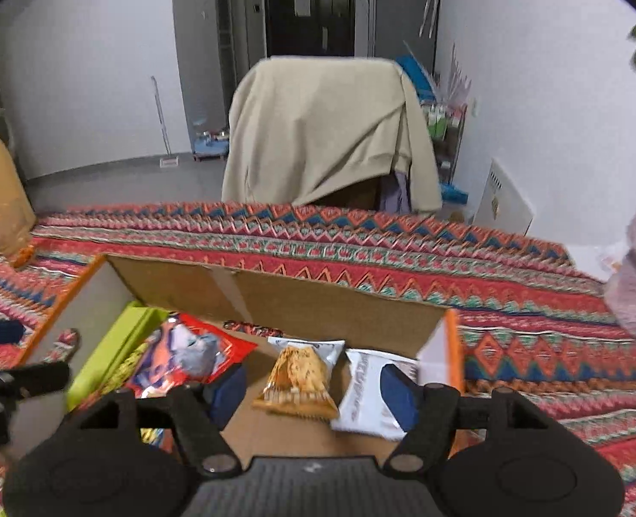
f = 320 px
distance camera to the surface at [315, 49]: 362.5 cm
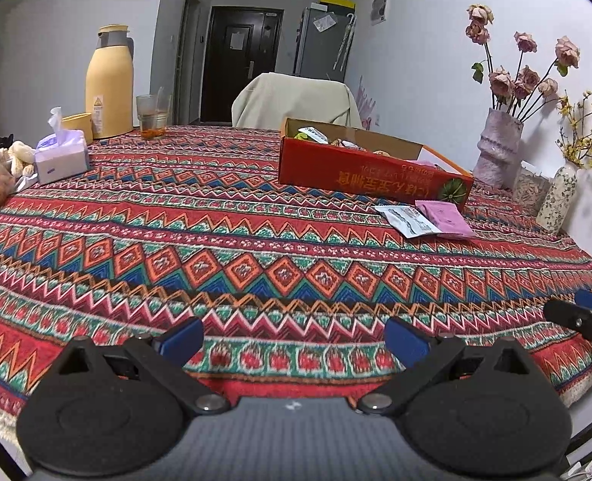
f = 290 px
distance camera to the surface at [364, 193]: 41.5 cm
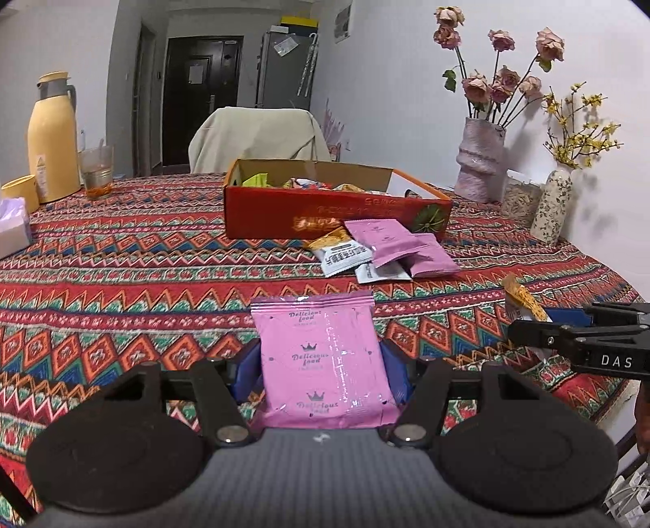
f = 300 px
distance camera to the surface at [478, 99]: 55.1 cm
